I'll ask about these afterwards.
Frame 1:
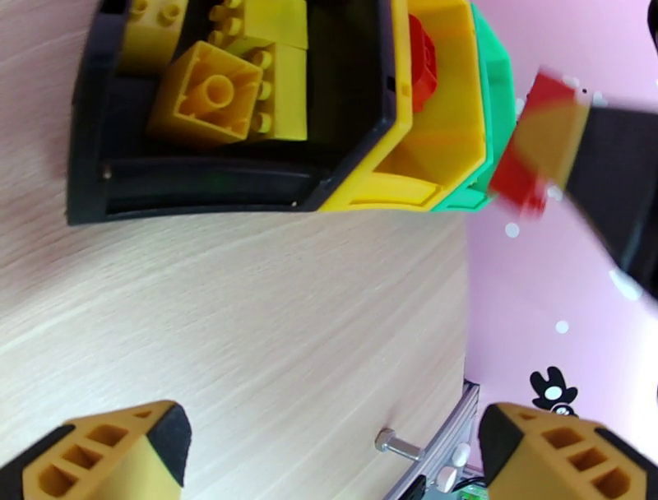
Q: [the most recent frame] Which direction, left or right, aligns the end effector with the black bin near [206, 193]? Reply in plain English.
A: Left for the black bin near [206, 193].
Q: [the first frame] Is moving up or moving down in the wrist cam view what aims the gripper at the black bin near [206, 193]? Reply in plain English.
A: Looks like up.
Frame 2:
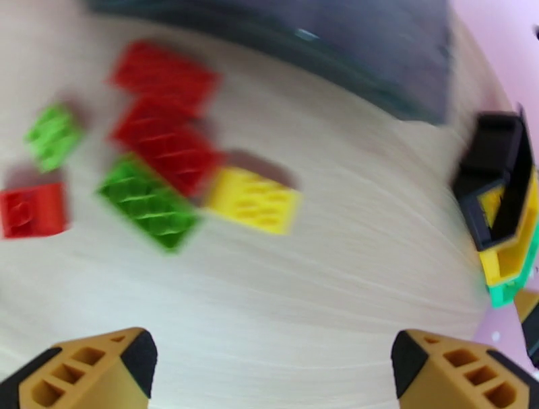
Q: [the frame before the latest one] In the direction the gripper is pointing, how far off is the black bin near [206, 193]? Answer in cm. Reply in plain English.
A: Looks like 6.3 cm.
